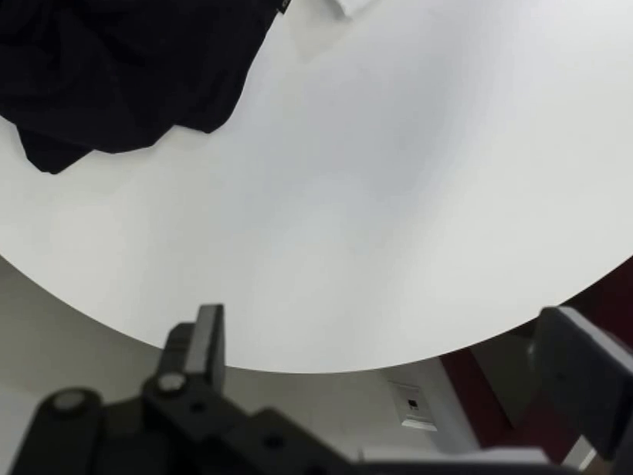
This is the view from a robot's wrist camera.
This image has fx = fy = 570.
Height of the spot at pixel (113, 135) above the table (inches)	2.7
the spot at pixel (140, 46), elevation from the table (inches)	2.3
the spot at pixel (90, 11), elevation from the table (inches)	2.7
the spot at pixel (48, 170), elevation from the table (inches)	0.8
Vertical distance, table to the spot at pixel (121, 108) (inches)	2.9
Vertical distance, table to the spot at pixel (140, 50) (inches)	2.3
